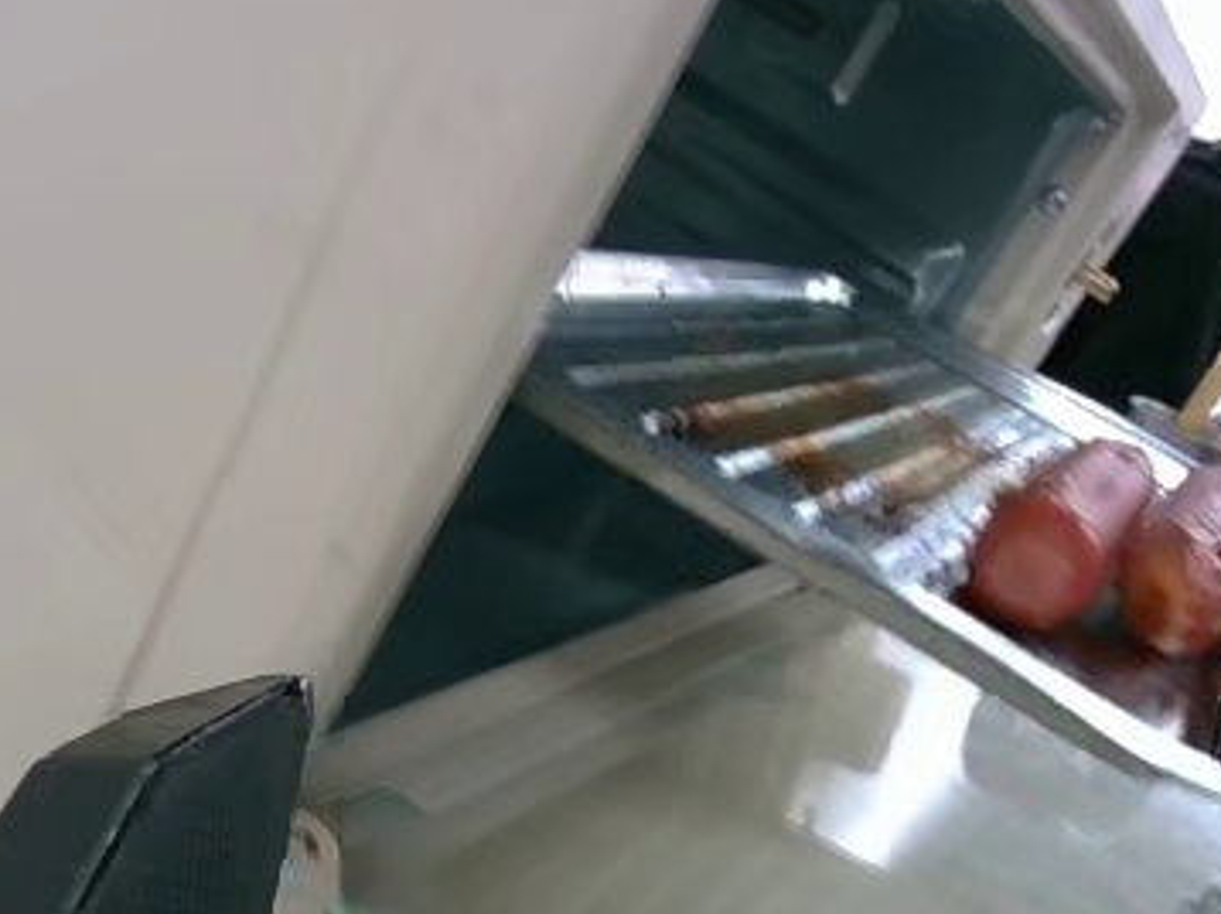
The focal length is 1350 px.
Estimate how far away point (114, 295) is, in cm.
16.3
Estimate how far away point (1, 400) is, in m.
0.17
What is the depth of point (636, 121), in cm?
14.5
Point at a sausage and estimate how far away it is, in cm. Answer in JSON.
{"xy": [1048, 554], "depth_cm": 21.7}
